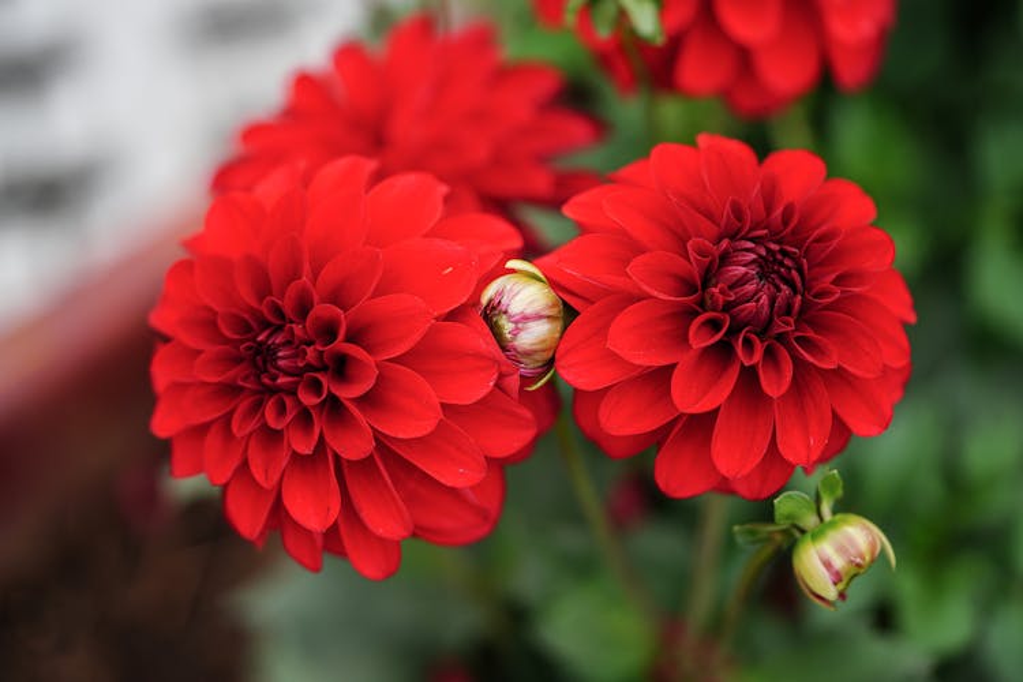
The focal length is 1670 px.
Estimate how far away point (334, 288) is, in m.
0.430
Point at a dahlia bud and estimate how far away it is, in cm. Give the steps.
Location: (524, 318)
Opposite edges: (509, 261), (542, 383)
Span in the image = √((542 − 509)² + (383 − 261)²) = 126 px
Real span ≈ 3.1 cm
Distance = focal length × real span ÷ span in the image = 1670 × 3.1 ÷ 126 = 41.1 cm
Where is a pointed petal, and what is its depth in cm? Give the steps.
Location: (443, 454)
Opposite edges: (383, 437), (486, 469)
Span in the image = √((486 − 383)² + (469 − 437)²) = 108 px
Real span ≈ 2.7 cm
Distance = focal length × real span ÷ span in the image = 1670 × 2.7 ÷ 108 = 41.8 cm
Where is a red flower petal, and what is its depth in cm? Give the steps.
Location: (448, 503)
Opposite edges: (394, 487), (495, 519)
Span in the image = √((495 − 394)² + (519 − 487)²) = 106 px
Real span ≈ 2.7 cm
Distance = focal length × real span ÷ span in the image = 1670 × 2.7 ÷ 106 = 42.5 cm
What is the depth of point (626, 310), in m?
0.405
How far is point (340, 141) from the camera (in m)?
0.509
